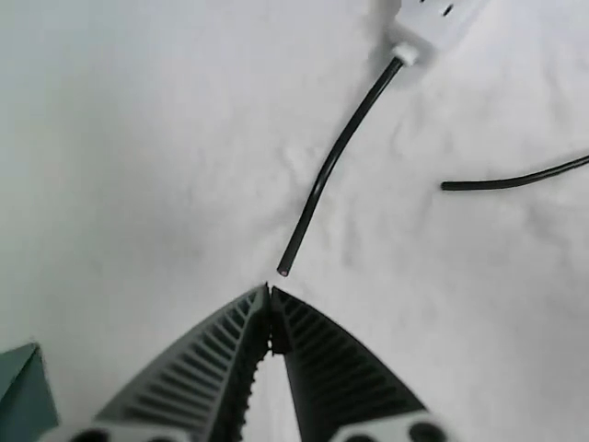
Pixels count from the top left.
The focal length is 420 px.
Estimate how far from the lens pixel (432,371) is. Approx. 18.3 centimeters
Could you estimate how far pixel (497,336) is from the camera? Approx. 17.9 centimeters
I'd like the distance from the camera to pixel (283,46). Approx. 19.4 centimeters
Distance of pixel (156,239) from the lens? Approx. 20.3 centimeters
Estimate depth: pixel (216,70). Approx. 19.9 centimeters
